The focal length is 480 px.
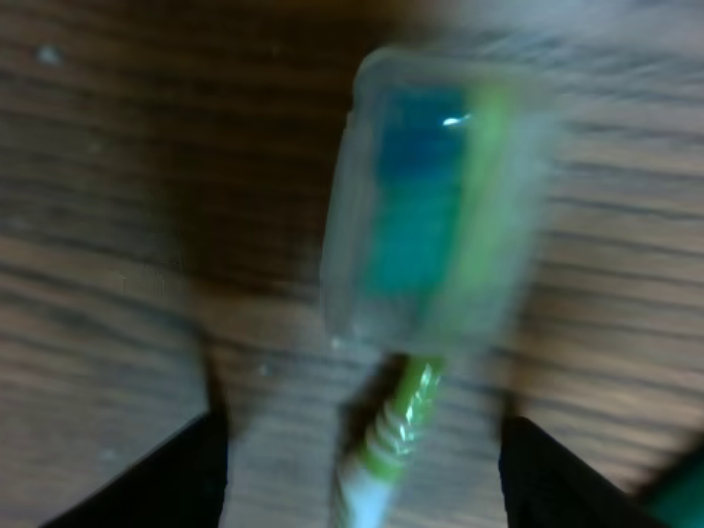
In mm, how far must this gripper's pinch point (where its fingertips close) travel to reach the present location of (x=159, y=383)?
42

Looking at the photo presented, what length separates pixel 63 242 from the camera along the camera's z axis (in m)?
0.081

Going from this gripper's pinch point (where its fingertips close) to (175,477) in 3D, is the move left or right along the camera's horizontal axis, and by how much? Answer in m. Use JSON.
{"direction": "left", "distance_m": 0.028}

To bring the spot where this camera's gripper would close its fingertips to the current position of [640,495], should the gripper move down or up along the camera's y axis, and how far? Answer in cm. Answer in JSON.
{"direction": "down", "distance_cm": 1.9}

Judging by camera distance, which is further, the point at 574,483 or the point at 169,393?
the point at 169,393

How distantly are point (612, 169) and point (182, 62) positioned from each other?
65mm

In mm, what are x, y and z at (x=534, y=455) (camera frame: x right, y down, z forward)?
(30, 31, 75)

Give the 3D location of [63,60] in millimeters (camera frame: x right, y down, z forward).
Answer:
(-40, -28, 67)

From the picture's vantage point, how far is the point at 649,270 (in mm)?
80

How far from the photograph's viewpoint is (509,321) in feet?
0.281

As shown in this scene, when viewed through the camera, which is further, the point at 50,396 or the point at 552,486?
the point at 50,396

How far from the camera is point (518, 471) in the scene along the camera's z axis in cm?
8.2

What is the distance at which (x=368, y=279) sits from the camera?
78 millimetres

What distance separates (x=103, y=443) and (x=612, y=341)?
10.7 centimetres

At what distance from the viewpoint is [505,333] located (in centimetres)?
8.7

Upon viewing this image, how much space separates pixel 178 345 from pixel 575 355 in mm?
75

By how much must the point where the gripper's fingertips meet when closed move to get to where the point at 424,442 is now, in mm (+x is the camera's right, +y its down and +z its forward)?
(13, 4, 6)

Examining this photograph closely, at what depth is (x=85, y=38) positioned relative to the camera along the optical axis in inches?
2.59

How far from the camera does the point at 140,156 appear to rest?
73 millimetres

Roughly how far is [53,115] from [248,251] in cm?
3.4

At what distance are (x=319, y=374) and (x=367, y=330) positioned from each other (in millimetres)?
15

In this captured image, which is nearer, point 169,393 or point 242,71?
point 242,71

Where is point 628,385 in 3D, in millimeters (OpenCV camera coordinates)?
(55, 24, 92)

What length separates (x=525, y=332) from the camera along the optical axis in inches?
3.42
